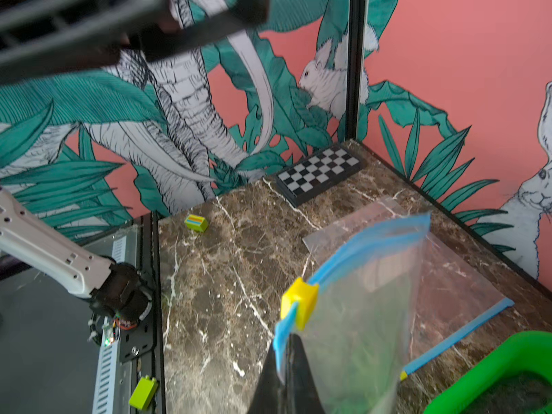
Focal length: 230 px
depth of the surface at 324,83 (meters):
0.72
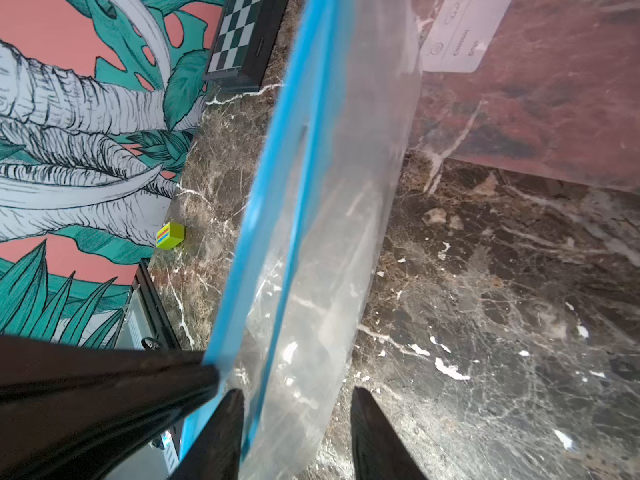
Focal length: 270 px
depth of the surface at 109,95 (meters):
0.44
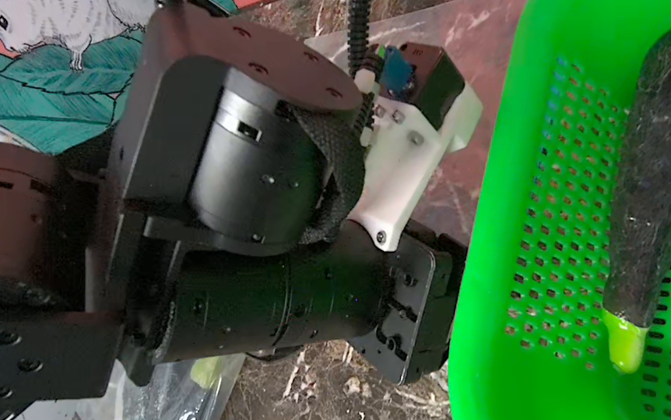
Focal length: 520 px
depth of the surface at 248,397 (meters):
0.47
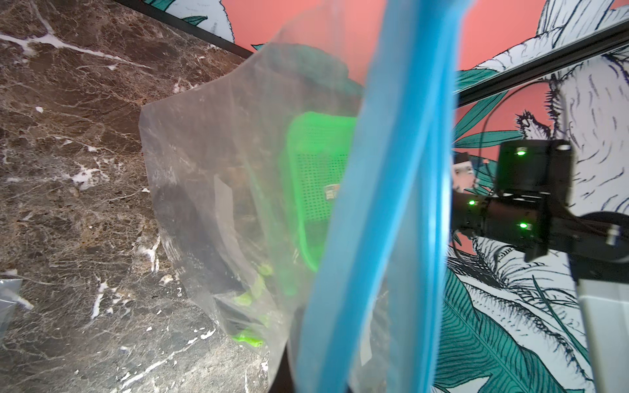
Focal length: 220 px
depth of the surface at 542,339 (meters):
0.48
